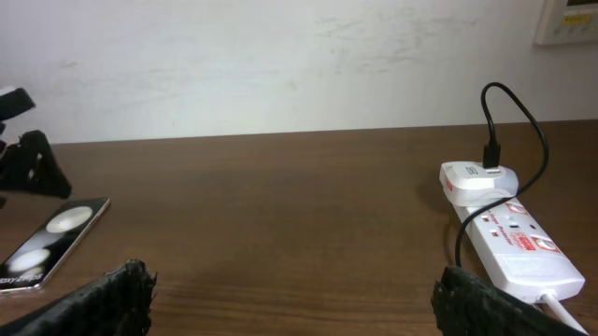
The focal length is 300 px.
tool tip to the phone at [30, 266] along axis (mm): 193
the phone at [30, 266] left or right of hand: left
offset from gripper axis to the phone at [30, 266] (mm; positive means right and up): -308, -177
